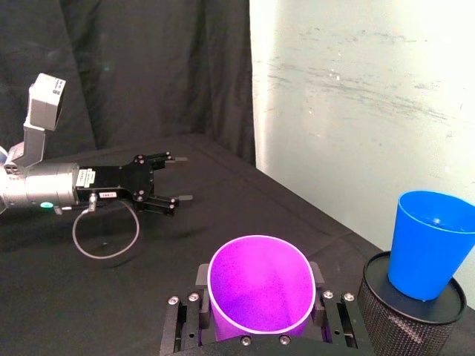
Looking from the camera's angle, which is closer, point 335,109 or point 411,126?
point 411,126

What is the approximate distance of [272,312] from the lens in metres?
0.172

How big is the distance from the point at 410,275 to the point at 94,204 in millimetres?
359

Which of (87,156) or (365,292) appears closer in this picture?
(365,292)

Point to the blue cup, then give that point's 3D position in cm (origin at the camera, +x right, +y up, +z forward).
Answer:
(430, 245), at (14.8, -5.2, 22.2)

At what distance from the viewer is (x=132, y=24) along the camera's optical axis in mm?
756

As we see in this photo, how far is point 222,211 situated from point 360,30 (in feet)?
1.795

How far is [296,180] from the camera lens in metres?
1.044

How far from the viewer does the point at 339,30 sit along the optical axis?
74.2 cm

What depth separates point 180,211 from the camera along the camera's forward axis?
54.3 centimetres

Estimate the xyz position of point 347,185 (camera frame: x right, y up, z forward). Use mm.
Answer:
(323, -22, 851)

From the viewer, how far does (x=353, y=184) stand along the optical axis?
83.1cm

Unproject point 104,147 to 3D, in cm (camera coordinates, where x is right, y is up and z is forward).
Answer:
(-39.2, 9.2, 86.0)

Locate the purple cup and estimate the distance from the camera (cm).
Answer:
(260,290), 17.2 cm

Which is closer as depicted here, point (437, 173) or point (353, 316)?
point (353, 316)

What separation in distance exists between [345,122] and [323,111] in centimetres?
8.3

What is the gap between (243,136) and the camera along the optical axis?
41.71 inches

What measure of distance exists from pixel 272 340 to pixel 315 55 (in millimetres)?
852

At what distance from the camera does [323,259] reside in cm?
42.9
